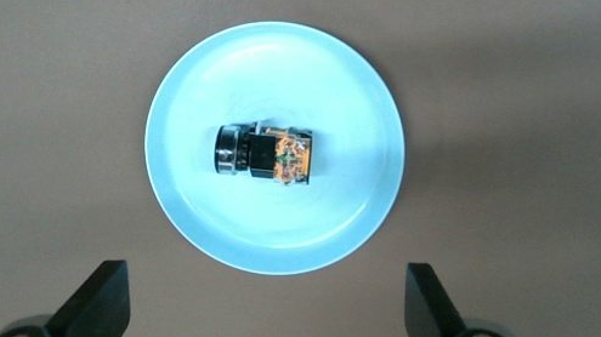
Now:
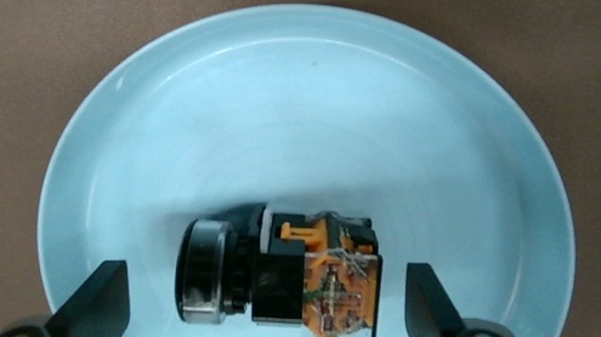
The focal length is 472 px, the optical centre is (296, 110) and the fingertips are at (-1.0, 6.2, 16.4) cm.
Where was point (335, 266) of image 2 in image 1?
[290, 144]
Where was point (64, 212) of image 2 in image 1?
[161, 121]
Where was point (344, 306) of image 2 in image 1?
[294, 164]
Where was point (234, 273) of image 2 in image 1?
[242, 145]
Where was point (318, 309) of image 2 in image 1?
[282, 166]
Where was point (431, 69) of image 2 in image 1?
[340, 56]
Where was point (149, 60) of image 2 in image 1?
[206, 47]
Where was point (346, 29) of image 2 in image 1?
[300, 34]
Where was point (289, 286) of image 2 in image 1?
[268, 151]
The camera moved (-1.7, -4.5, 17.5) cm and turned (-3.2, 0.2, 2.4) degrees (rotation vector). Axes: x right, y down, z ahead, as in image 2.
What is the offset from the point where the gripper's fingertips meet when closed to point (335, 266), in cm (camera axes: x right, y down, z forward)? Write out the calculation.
Same point in image 1: (290, 144)
Lens distortion: small
Without the rotation = (290, 144) rotated by (3.2, -0.2, -2.4) degrees = (289, 118)
Disparity in y = 118 - 266 = -148 px
Pixels from centre = 118 - 110 = 8 px
Depth = (focal length * move down - pixels from centre * move ahead) / disparity = (472 * (-4.5) - 8 * 17.5) / (-148) = (-2124 - 140) / (-148) = -2264 / (-148) = 15.3 cm
Right of the camera = (x - centre x) * depth / focal length = (335 - 296) * 15.3 / 472 = 1.3 cm
Down from the camera = (y - centre y) * depth / focal length = (266 - 110) * 15.3 / 472 = 5.1 cm
From the fingertips = (right, down, depth) - fingertips = (1.3, 5.1, 15.3) - (-1.0, 6.2, 16.4) = (2.3, -1.1, -1.1) cm
If I closed now, would that point be between the fingertips? maybe
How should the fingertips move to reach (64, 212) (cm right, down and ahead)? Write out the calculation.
Same point in image 1: (161, 121)
Lens distortion: small
Without the rotation = (161, 121) rotated by (3.2, -0.2, -2.4) degrees = (159, 100)
Disparity in y = 100 - 212 = -112 px
Pixels from centre = 100 - 110 = -10 px
Depth = (focal length * move down - pixels from centre * move ahead) / disparity = (472 * (-4.5) - (-10) * 17.5) / (-112) = (-2124 - (-175)) / (-112) = -1949 / (-112) = 17.4 cm
Right of the camera = (x - centre x) * depth / focal length = (64 - 296) * 17.4 / 472 = -8.6 cm
Down from the camera = (y - centre y) * depth / focal length = (212 - 110) * 17.4 / 472 = 3.8 cm
From the fingertips = (right, down, depth) - fingertips = (-8.6, 3.8, 17.4) - (-1.0, 6.2, 16.4) = (-7.6, -2.4, 1.0) cm
If I closed now, would that point be between the fingertips? no
